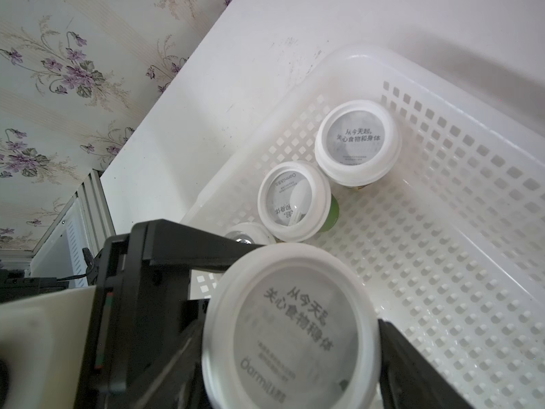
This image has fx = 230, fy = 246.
Input: Given the spot at pixel (360, 298) and the basket located at (489, 247), return the one closer to the camera.
Output: The spot at pixel (360, 298)
Input: Given the spot at pixel (529, 38) and the spot at pixel (496, 293), return the one closer to the camera.
Output: The spot at pixel (496, 293)
Input: Given the spot at pixel (417, 29) and the spot at pixel (424, 314), return the one closer to the camera.
Output: The spot at pixel (424, 314)
Input: Given the spot at pixel (227, 360) and the spot at pixel (477, 26), return the one closer to the camera.
Output: The spot at pixel (227, 360)
Input: Give the 3D distance separating the basket located at (489, 247) and the spot at pixel (417, 29).
Output: Approximately 249 millimetres
Input: Estimate the distance that separates the spot at pixel (424, 314) and the spot at pixel (477, 26).
Output: Approximately 293 millimetres
Input: For the log: distance between the spot at pixel (496, 293) and the spot at pixel (227, 360)?
Output: Approximately 235 millimetres
